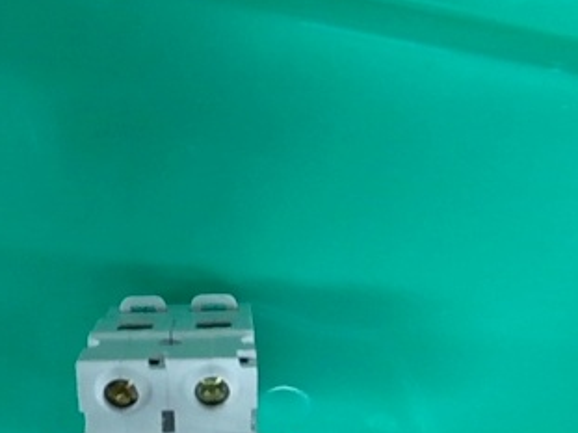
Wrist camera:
Operator: Measure how far the surface at x=285, y=86 and the surface at x=227, y=194 are from each other.
Robot: Approximately 3.1 cm
Operator: Which would the camera see as farther away: the surface at x=114, y=294 or the surface at x=443, y=28?
Robot: The surface at x=114, y=294
Operator: Tell me the distance between the camera and the surface at x=43, y=248.
Robot: Approximately 18.2 cm
Operator: For this image, determine the depth of the surface at x=39, y=97.
Robot: Approximately 16.6 cm
Operator: Estimate depth: the surface at x=105, y=229.
Robot: Approximately 18.1 cm
Operator: i need the depth for the surface at x=227, y=194
Robot: Approximately 18.0 cm
Operator: Depth of the surface at x=285, y=86 from the viewer?
Robot: Approximately 17.0 cm
Operator: What's the 3D distance the surface at x=105, y=229 to the surface at x=39, y=97?
Robot: Approximately 3.7 cm
